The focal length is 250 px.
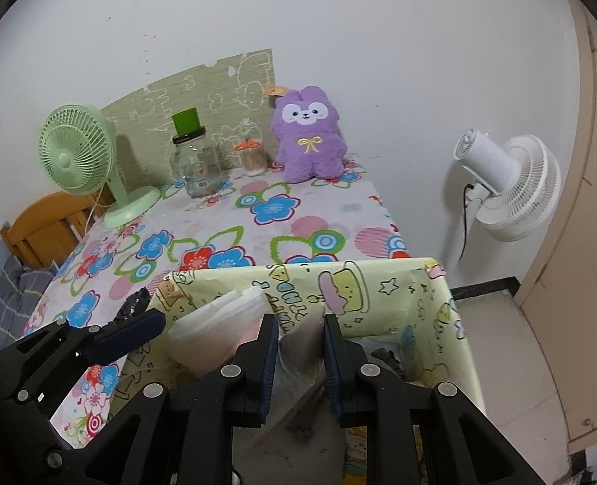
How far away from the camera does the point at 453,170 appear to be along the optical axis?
2.023 feet

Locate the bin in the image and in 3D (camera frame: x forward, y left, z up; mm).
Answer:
[390,285], at (160, -61, -28)

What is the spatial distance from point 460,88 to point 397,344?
2.145ft

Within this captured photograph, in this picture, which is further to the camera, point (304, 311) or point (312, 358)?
point (304, 311)

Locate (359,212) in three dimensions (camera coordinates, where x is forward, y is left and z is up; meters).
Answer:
(0.380, -0.092, 0.047)

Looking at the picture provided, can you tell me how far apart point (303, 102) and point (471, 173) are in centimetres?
40.4

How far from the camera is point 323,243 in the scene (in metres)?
0.333

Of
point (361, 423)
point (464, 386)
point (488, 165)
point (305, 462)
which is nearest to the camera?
point (361, 423)

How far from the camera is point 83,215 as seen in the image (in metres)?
0.627

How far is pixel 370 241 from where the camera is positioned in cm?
32.5

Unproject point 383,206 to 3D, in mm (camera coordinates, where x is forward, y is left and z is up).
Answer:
(388, -134, 58)

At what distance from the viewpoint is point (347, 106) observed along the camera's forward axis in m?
0.528

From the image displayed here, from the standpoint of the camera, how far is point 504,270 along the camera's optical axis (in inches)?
35.28

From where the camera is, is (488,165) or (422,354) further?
(488,165)

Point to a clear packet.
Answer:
(300,346)

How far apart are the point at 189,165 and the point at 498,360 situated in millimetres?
1278

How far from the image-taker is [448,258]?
0.791m

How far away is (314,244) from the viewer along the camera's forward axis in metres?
0.333
